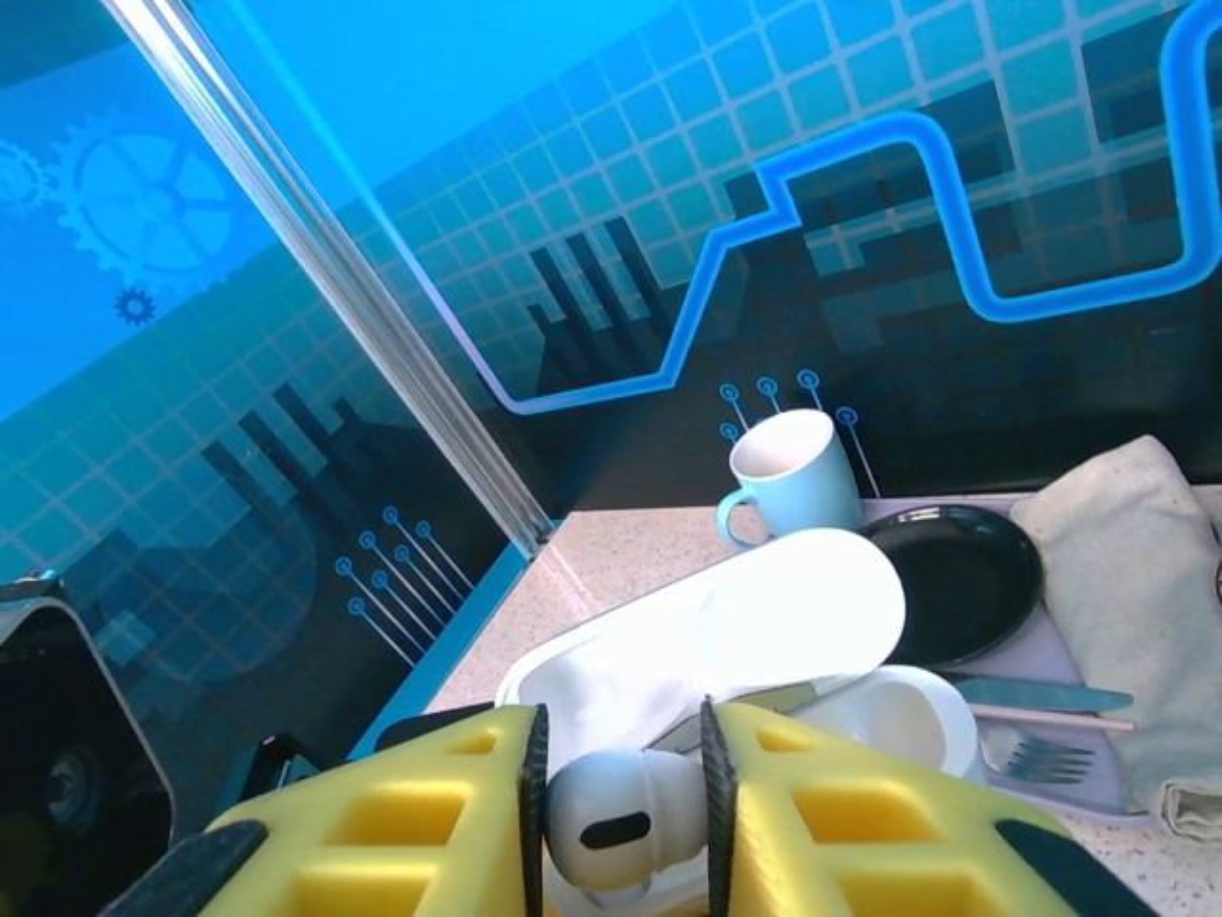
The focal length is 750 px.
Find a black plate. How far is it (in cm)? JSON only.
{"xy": [969, 568], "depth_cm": 50.6}
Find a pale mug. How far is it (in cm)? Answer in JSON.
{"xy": [791, 467], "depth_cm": 59.3}
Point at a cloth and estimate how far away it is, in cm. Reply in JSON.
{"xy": [1121, 530], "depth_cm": 44.4}
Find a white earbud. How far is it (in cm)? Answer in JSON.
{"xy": [625, 810], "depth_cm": 7.8}
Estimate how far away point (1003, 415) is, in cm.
52.9
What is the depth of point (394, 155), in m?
0.649
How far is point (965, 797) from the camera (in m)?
0.065
